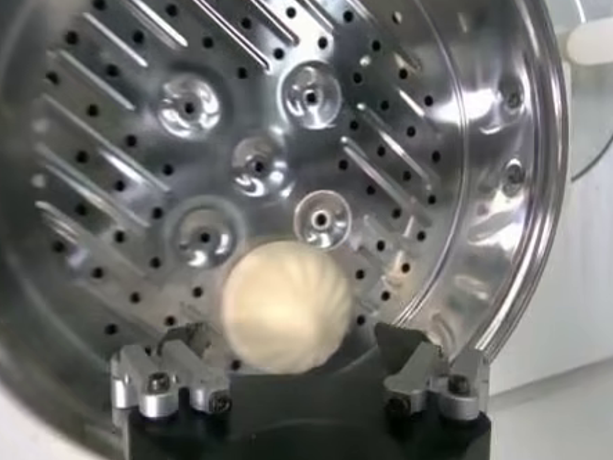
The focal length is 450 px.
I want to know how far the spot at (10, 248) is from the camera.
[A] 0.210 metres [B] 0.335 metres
A
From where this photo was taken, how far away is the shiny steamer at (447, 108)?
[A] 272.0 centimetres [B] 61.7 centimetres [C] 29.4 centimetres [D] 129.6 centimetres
C
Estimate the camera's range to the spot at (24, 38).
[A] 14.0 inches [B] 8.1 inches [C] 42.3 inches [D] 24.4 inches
B
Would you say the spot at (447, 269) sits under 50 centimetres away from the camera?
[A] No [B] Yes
B
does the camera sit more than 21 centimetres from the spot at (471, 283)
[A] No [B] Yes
B
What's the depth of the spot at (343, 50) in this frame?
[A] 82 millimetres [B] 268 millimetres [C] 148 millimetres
B
